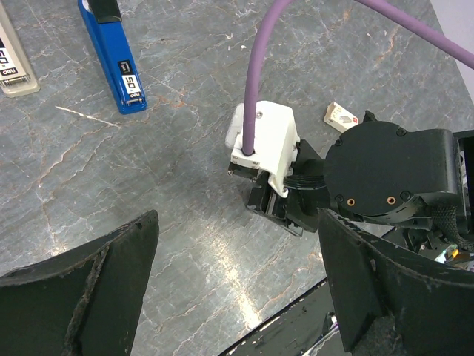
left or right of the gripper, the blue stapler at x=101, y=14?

left

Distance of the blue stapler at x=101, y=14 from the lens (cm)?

about 29.4 cm

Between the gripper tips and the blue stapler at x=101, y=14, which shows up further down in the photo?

the gripper tips

